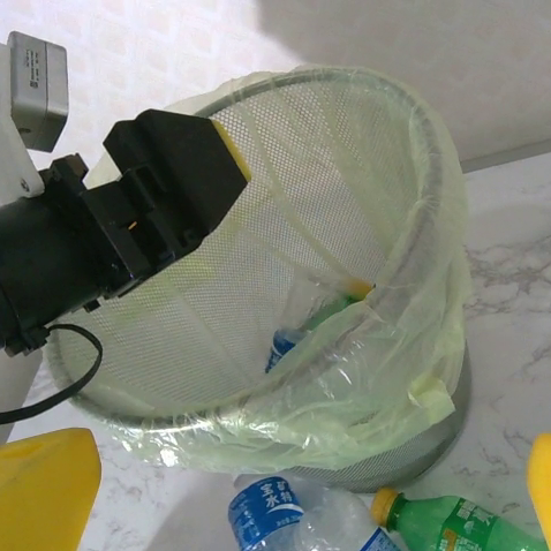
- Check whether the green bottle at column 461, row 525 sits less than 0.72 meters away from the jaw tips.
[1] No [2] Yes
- 2
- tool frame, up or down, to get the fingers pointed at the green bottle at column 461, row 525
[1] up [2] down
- 2
